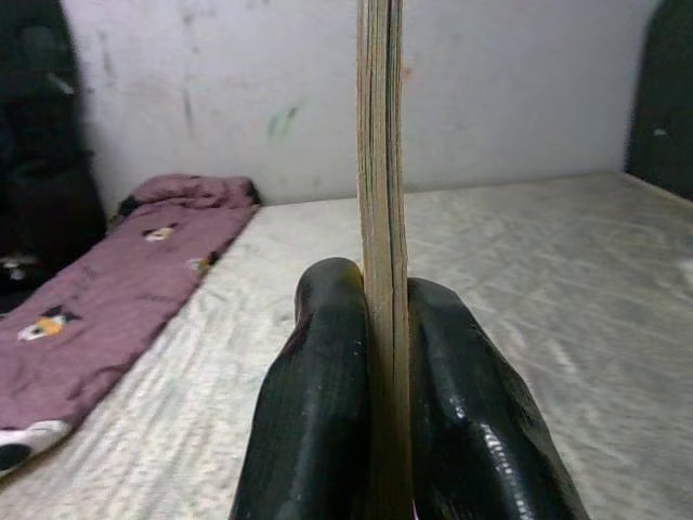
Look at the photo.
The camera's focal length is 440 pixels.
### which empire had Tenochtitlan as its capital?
The Aztec Empire

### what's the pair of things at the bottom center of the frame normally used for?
They're gripper fingers, used to grasp and hold objects.

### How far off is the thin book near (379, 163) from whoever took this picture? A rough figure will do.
Approx. 8cm.

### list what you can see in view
Two black gripper fingers, a thin layered item between them, a purple printed cloth, a pale patterned sheet-like surface, a marked wall and dark objects at the sides.

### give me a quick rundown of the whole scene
A gripper with shiny black fingers is holding a thin, layered, paper-like item edge-on over a pale, patterned surface. A purple cloth with cartoon-like prints lies along the left, and a scuffed whitish wall is behind. There are dark objects at the left and right edges.

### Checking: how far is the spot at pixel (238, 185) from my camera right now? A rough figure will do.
Approx. 146cm.

